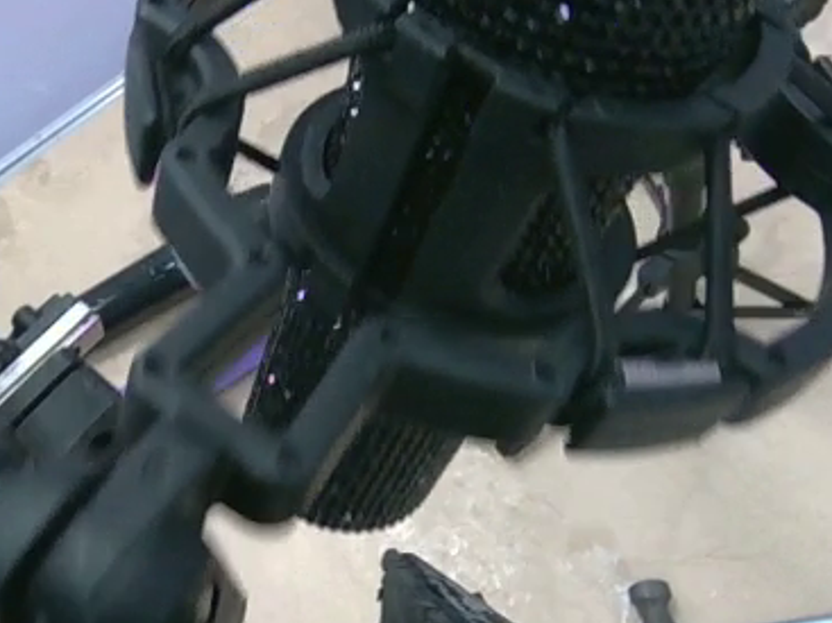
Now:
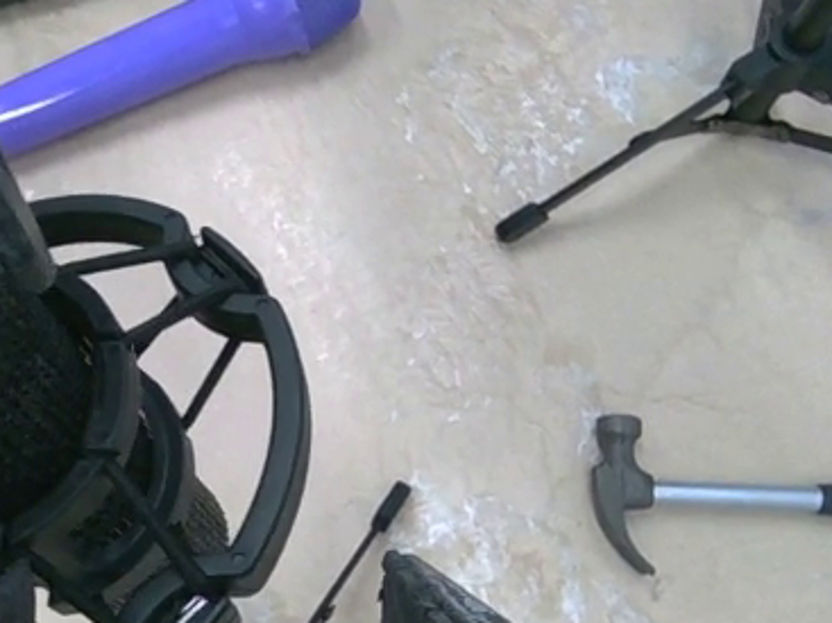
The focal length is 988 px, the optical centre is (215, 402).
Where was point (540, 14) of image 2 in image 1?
hidden
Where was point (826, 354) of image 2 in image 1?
[823, 488]
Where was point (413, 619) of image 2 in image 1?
on the gripper
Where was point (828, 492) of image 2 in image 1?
out of view
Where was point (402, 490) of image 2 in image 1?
out of view
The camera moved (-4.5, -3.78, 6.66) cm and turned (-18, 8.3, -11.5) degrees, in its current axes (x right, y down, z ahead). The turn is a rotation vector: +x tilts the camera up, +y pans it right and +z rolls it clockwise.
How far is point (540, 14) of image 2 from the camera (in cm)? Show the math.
Same point in image 1: hidden, so can't triangulate
Depth ≈ 45.3 cm
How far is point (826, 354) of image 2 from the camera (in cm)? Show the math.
Same point in image 1: (823, 488)
Lens distortion: small
With the camera's turn undone = (823, 488) rotated by (18, -8.3, 11.5) degrees = (646, 280)
Parallax in x = 646 - 826 = -180 px
Pixels from centre = 646 - 215 = 431 px
Depth = (focal length × move right - pixels from centre × move ahead) / parallax = (988 × (-4.5) - 431 × 6.66) / (-180) = (-4446 - 2870.46) / (-180) = -7316.46 / (-180) = 40.6 cm
